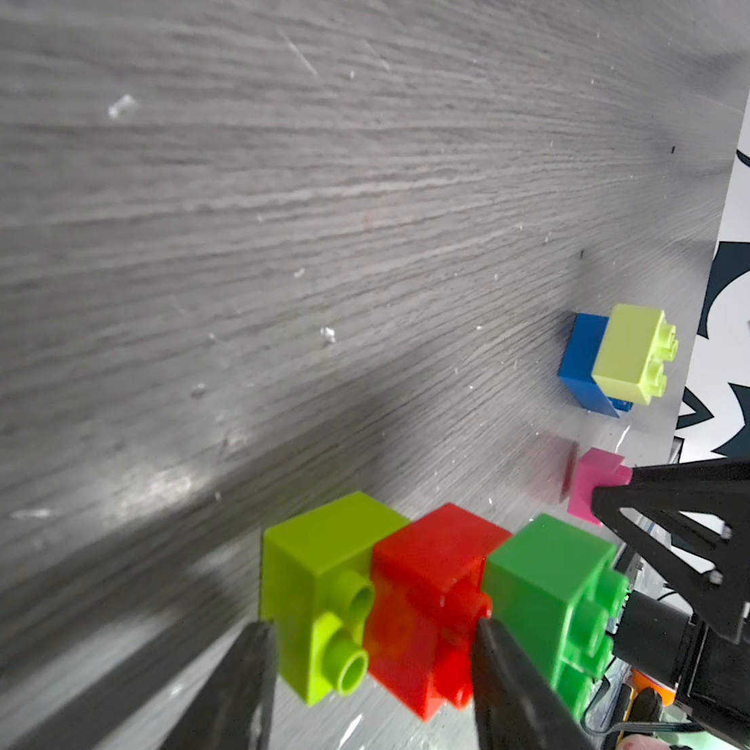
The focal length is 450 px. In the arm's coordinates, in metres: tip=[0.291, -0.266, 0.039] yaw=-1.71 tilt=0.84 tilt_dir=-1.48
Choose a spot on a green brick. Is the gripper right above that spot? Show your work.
Green brick: pixel (553, 586)
Going straight down, the gripper lands at: (364, 648)
Gap right in the picture ≈ 0.025 m
Gap up in the picture ≈ 0.015 m
Picture right, in the arm's axes = (cos(yaw), sin(yaw)) = (cos(-1.71), sin(-1.71)) = (-0.139, -0.990)
Picture up, in the arm's axes = (-sin(yaw), cos(yaw)) = (0.990, -0.139)
Move = gap right × picture right + gap up × picture up = 0.025 × (-0.139, -0.990) + 0.015 × (0.990, -0.139) = (0.011, -0.027) m
Goal = tip + move = (0.291, -0.266) + (0.011, -0.027) = (0.302, -0.293) m
Length of the move = √(0.011² + (-0.027)²) = 0.029 m
Lined up (within 0.02 m)? 0.029 ≥ 0.02, so no
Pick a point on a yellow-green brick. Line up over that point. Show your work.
Yellow-green brick: pixel (639, 343)
Going straight down, the gripper lands at: (364, 648)
Gap right in the picture ≈ 0.161 m
Gap up in the picture ≈ 0.037 m
Picture right, in the arm's axes = (cos(yaw), sin(yaw)) = (cos(-1.71), sin(-1.71)) = (-0.139, -0.990)
Picture up, in the arm's axes = (-sin(yaw), cos(yaw)) = (0.990, -0.139)
Move = gap right × picture right + gap up × picture up = 0.161 × (-0.139, -0.990) + 0.037 × (0.990, -0.139) = (0.014, -0.165) m
Goal = tip + move = (0.291, -0.266) + (0.014, -0.165) = (0.305, -0.431) m
Length of the move = √(0.014² + (-0.165)²) = 0.166 m
Lined up before moving (within 0.02 m)? 0.166 ≥ 0.02, so no
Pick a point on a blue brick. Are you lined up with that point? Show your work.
Blue brick: pixel (590, 326)
Going straight down, the gripper lands at: (364, 648)
Gap right in the picture ≈ 0.172 m
Gap up in the picture ≈ 0.040 m
Picture right, in the arm's axes = (cos(yaw), sin(yaw)) = (cos(-1.71), sin(-1.71)) = (-0.139, -0.990)
Picture up, in the arm's axes = (-sin(yaw), cos(yaw)) = (0.990, -0.139)
Move = gap right × picture right + gap up × picture up = 0.172 × (-0.139, -0.990) + 0.040 × (0.990, -0.139) = (0.016, -0.176) m
Goal = tip + move = (0.291, -0.266) + (0.016, -0.176) = (0.307, -0.442) m
Length of the move = √(0.016² + (-0.176)²) = 0.177 m
Lined up (within 0.02 m)? 0.177 ≥ 0.02, so no
